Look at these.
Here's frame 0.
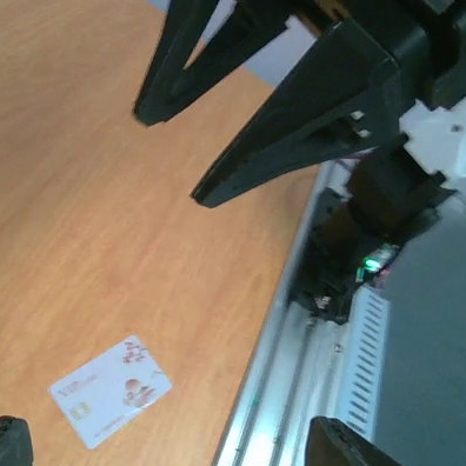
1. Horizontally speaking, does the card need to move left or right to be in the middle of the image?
right
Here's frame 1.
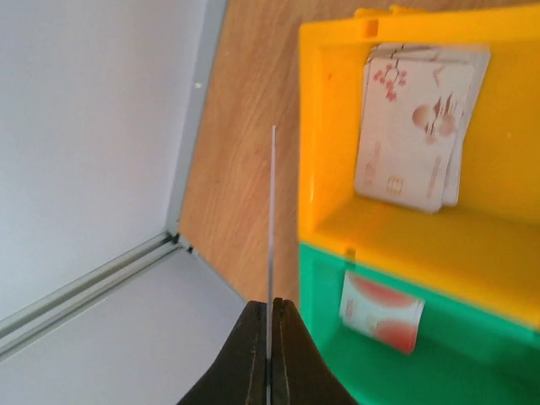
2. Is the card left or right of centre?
right
